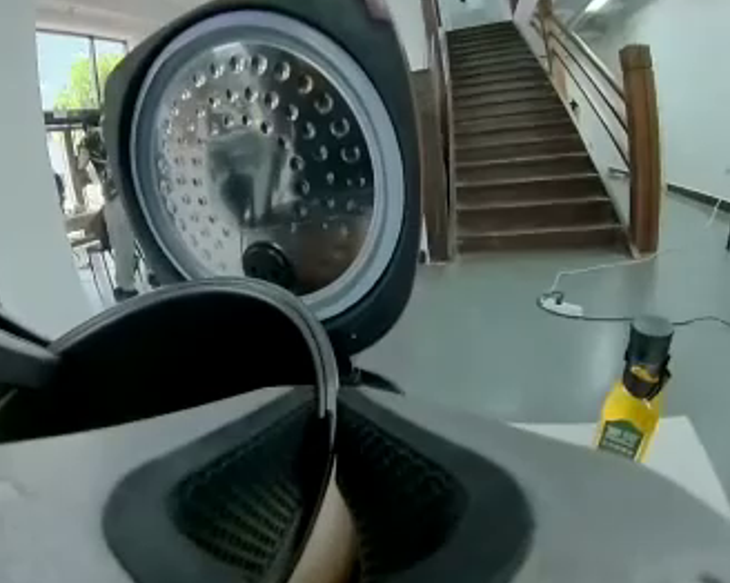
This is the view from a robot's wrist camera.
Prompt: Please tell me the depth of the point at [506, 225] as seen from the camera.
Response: 2.351 m

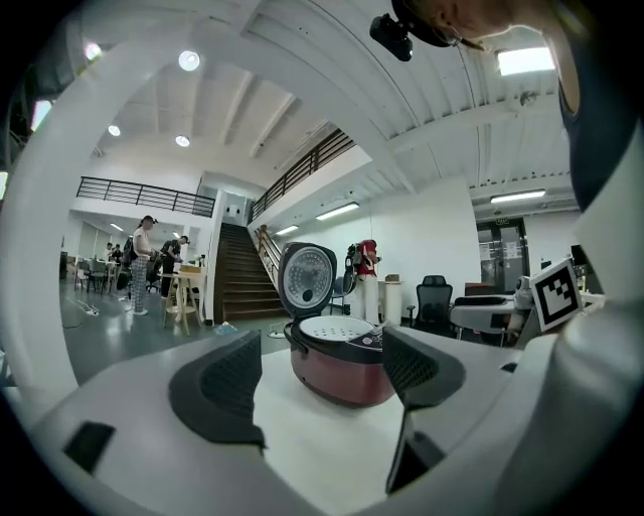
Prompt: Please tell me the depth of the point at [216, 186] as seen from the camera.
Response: 5.233 m

